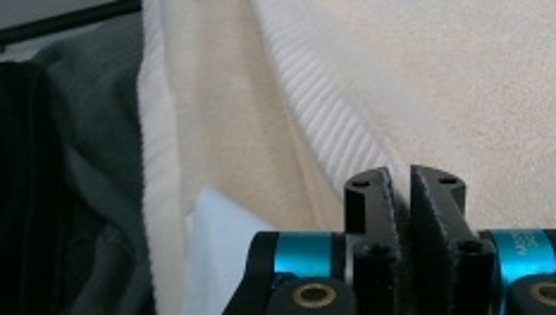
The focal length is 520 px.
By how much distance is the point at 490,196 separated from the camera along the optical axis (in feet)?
0.492

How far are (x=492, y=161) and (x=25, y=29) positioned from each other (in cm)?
156.9

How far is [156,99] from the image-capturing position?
0.215m

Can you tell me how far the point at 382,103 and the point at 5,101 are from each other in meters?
0.229

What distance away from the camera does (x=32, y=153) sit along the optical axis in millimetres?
291

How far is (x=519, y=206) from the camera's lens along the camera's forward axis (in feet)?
0.478

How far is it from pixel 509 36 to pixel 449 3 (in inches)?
1.27

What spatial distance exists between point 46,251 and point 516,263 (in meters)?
0.246

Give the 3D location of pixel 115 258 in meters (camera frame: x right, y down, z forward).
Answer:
(-0.086, 0.055, 0.287)

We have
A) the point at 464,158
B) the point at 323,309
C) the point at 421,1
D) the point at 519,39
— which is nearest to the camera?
the point at 323,309

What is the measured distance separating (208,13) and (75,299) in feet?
0.501

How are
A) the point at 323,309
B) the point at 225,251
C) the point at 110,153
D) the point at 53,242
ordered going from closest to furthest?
the point at 323,309, the point at 225,251, the point at 53,242, the point at 110,153

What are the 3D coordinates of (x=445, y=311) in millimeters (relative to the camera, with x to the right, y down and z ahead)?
(27, 24, 79)

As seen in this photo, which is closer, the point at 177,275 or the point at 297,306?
the point at 297,306

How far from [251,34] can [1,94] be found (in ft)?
0.561

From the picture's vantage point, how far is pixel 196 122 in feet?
0.655

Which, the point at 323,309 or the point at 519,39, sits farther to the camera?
the point at 519,39

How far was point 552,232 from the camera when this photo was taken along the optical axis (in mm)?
79

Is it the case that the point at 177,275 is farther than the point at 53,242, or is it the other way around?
the point at 53,242

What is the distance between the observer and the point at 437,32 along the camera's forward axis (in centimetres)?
20.4

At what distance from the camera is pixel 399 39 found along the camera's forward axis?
0.207 m

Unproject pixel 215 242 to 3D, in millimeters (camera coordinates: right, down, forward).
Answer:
(-17, 24, 146)

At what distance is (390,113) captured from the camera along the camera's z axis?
0.585ft
